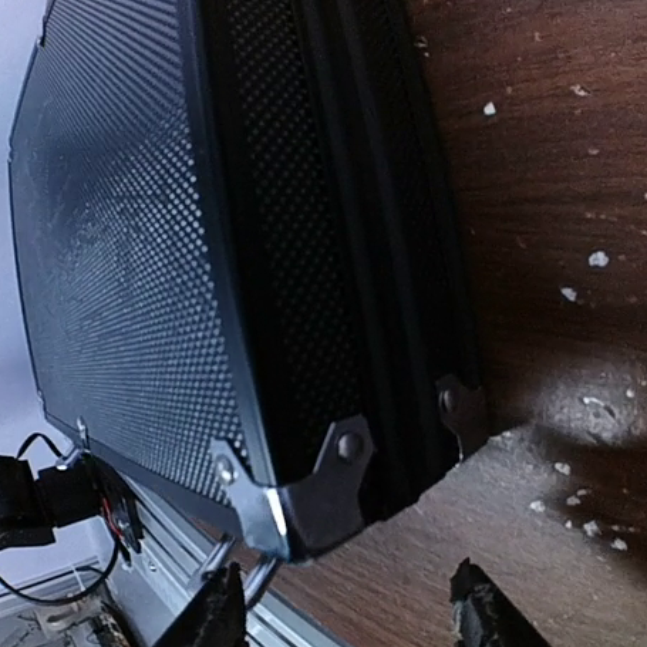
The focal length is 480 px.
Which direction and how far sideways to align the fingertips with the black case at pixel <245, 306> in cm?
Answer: From here, 1.6 cm to the left.
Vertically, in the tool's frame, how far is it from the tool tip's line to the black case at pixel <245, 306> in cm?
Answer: I'd say 6.2 cm up.
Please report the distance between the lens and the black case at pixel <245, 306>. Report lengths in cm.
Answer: Roughly 7.2 cm.
